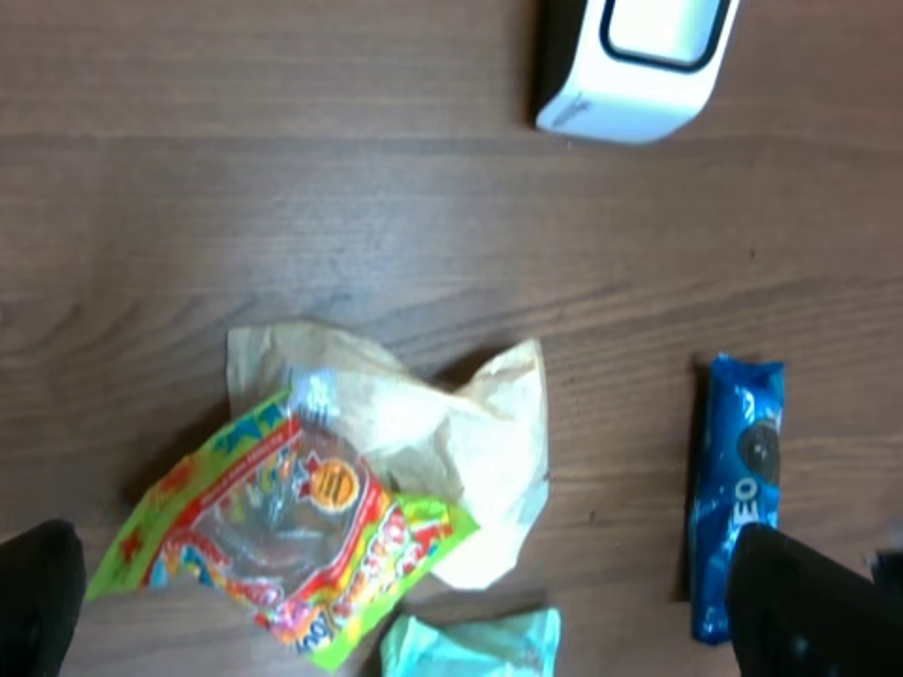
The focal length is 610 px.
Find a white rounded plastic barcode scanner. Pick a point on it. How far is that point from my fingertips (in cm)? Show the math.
Where the fingertips would meet: at (389, 556), depth: about 9.5 cm
White rounded plastic barcode scanner: at (629, 49), depth: about 32.5 cm
Ahead = object depth - fingertip depth = 32.5 - 9.5 = 23.0 cm
Right of the fingertips: about 12.6 cm
Down from the fingertips: about -19.0 cm
Total distance = sqrt(ahead^2 + right^2 + down^2) = sqrt(23.0^2 + 12.6^2 + (-19.0)^2) = 32.4 cm
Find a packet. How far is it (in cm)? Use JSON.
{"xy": [738, 495], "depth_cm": 39.6}
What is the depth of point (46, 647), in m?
0.09
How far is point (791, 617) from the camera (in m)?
0.07
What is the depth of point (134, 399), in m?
0.34
